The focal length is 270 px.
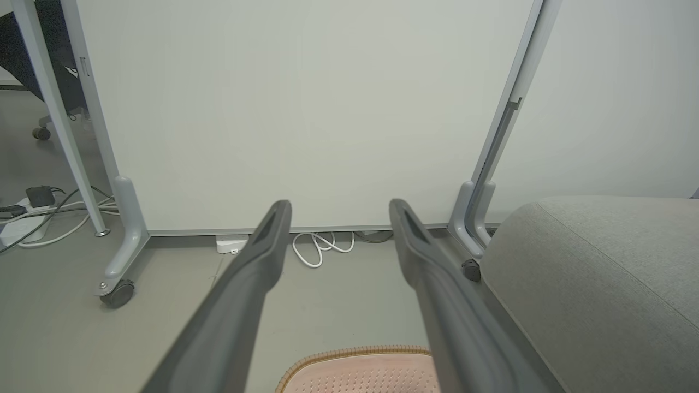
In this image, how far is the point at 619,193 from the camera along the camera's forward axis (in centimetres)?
98.3

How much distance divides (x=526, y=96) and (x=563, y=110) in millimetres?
147

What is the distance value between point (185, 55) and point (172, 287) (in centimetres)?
55.3

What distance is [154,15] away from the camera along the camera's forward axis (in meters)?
0.496

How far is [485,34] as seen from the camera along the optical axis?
622mm

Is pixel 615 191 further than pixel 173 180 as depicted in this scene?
Yes

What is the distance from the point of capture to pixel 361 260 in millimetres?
818

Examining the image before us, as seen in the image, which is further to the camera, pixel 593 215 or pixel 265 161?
pixel 265 161

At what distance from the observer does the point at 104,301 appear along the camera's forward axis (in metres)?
0.576

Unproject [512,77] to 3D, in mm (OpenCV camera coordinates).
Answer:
(429, -295, 690)

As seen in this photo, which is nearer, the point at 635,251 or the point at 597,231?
the point at 635,251

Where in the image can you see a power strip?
(22, 224)

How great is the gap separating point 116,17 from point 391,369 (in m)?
0.825

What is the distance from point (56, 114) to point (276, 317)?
75.1cm

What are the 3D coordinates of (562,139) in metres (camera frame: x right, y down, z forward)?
(0.661, -0.154, 0.810)

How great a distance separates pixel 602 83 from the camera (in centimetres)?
73.2

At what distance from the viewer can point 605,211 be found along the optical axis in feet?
1.615

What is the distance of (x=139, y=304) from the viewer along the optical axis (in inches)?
23.83
